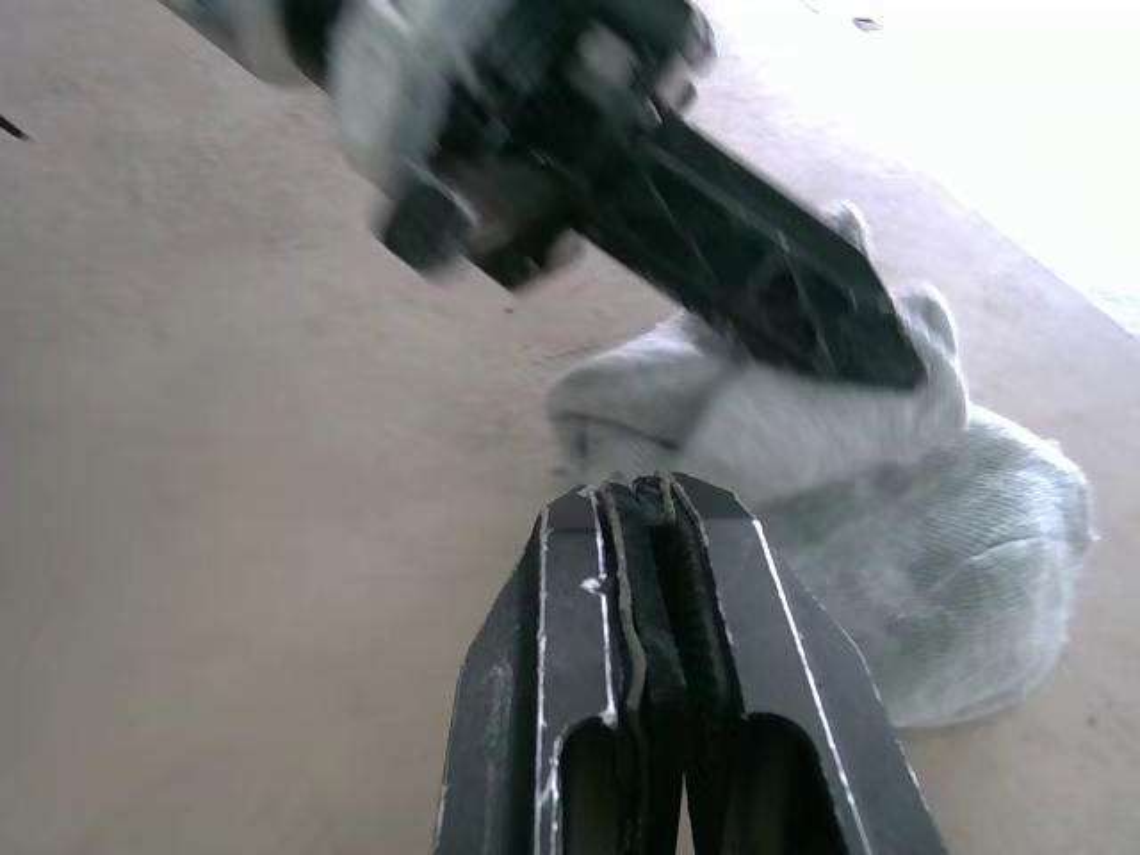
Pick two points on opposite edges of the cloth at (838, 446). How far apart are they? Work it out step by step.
Actual span ≈ 9.8 cm
Edges: (676, 317), (1065, 626)
Apparent span = √((1065 − 676)² + (626 − 317)²) = 497 px
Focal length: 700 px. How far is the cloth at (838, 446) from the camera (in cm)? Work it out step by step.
Depth = focal length × actual span / apparent span = 700 × 9.8 / 497 = 13.8 cm
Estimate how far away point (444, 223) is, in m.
0.120
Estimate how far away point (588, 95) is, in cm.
12.1
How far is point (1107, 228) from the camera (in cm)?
20.6
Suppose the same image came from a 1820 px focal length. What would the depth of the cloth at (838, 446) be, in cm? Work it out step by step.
Depth = focal length × actual span / apparent span = 1820 × 9.8 / 497 = 35.9 cm
